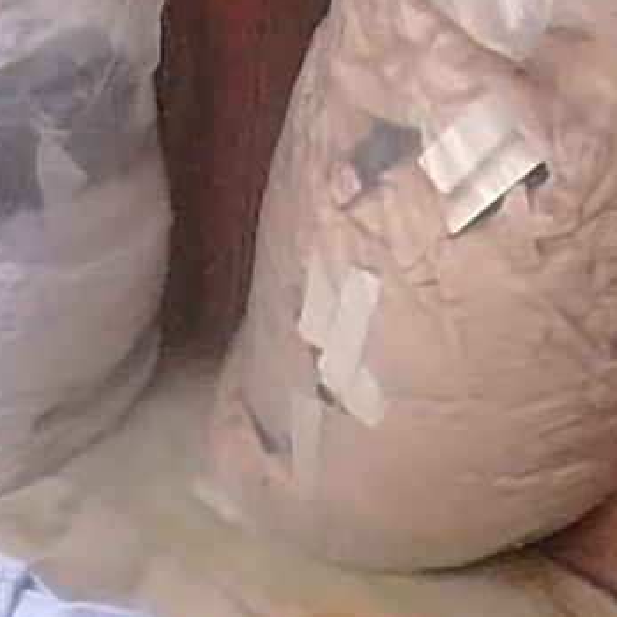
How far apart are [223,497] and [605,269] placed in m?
0.55

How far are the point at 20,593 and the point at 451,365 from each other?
61.2 centimetres

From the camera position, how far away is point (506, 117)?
111.2 cm

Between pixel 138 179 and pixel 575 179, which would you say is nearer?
pixel 575 179

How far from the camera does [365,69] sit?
1229 mm

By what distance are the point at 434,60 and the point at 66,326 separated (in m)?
0.50

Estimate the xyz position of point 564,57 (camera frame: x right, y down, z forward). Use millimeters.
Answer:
(220, -215, 1028)

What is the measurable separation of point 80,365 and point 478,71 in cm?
56.0

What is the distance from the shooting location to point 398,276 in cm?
118.5

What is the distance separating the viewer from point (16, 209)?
1.24 metres

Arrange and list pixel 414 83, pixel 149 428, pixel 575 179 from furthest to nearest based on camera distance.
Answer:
pixel 149 428 > pixel 414 83 > pixel 575 179

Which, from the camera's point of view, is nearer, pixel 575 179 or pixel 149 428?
pixel 575 179

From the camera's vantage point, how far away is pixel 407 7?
1.17 meters

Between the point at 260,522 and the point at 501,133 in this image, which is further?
the point at 260,522

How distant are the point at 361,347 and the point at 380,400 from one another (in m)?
0.06

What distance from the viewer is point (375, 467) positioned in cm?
125.3

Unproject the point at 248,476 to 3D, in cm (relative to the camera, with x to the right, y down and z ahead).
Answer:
(-6.8, 19.0, 142.5)

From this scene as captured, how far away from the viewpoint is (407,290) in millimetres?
1186

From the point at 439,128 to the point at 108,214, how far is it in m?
0.38

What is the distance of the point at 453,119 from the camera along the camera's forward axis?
1145 mm

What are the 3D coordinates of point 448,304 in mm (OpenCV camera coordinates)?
(129, -4, 1133)

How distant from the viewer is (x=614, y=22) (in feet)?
3.38

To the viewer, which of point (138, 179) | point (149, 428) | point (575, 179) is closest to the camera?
point (575, 179)
